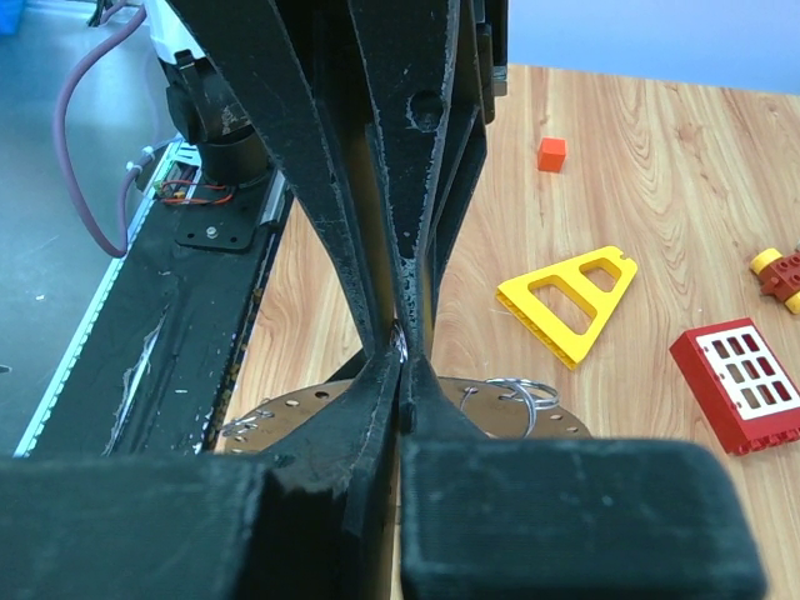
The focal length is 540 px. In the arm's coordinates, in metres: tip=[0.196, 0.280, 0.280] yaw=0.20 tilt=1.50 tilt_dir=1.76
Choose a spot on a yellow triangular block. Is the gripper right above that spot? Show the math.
Yellow triangular block: pixel (568, 343)
Going straight down, the gripper lands at: (379, 547)
Gap right in the image ~ 0.148 m
Gap up in the image ~ 0.157 m
Image right, in the arm's axes = (cos(yaw), sin(yaw)) = (cos(0.20), sin(0.20)) = (0.980, 0.199)
Image up, in the arm's axes = (-sin(yaw), cos(yaw)) = (-0.199, 0.980)
Move = gap right * image right + gap up * image up = 0.148 * (0.980, 0.199) + 0.157 * (-0.199, 0.980) = (0.114, 0.183) m
Target = tip + move = (0.196, 0.280) + (0.114, 0.183) = (0.310, 0.463) m
Length of the move = sqrt(0.114**2 + 0.183**2) = 0.216 m
Lined up (within 0.02 m)? 0.216 >= 0.02, so no
